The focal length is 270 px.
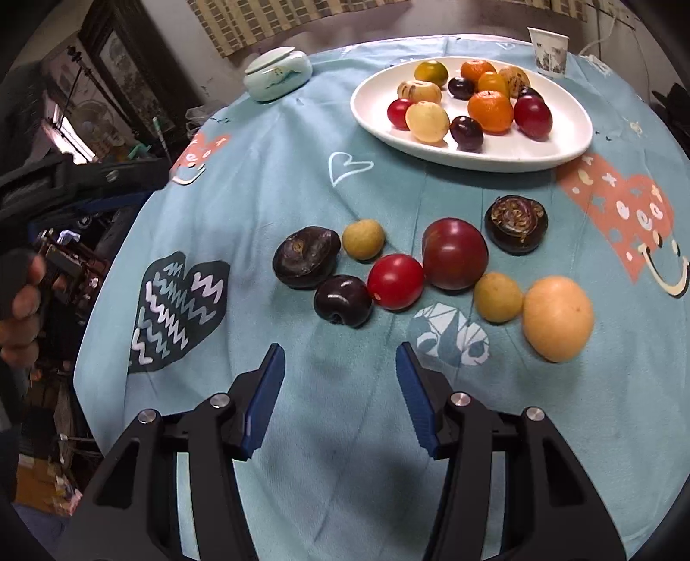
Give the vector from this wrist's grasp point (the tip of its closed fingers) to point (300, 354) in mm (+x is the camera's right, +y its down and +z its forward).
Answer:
(-26, 8, 28)

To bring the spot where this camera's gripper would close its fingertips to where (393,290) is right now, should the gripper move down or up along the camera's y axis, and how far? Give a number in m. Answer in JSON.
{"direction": "up", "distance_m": 0.032}

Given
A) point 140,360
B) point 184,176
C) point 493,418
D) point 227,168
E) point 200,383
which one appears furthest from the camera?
point 184,176

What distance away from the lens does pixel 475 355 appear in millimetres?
126

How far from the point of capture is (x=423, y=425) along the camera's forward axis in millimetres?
74

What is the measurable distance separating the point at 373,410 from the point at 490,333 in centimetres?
7.7

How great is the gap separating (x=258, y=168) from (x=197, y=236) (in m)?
0.103

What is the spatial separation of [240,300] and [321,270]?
0.239 feet

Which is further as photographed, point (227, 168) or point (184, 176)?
point (184, 176)

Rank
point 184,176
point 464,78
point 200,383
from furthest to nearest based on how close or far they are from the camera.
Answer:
point 184,176
point 464,78
point 200,383

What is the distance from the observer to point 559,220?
137mm

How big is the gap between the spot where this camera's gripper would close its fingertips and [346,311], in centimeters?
2.5

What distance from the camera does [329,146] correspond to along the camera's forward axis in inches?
9.77

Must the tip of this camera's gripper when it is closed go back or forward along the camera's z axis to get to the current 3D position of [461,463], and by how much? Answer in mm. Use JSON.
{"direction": "back", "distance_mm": 81}

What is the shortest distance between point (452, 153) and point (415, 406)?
0.152 m

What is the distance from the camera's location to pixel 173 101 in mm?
1009

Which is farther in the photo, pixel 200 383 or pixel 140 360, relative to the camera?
pixel 140 360

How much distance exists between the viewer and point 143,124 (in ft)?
3.720

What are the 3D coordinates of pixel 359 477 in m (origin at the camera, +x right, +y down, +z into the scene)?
(0.009, 0.103, 0.112)

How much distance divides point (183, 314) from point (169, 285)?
0.186ft

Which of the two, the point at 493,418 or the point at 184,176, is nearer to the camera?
the point at 493,418

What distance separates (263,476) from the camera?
0.124 m

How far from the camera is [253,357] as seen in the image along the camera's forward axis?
165 millimetres

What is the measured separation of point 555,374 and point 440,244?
3.88 inches

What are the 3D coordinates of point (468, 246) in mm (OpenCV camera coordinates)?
(64, -18, 123)

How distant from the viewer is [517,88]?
0.186 meters

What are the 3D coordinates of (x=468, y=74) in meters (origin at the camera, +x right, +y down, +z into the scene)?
(0.144, -0.236, 0.207)
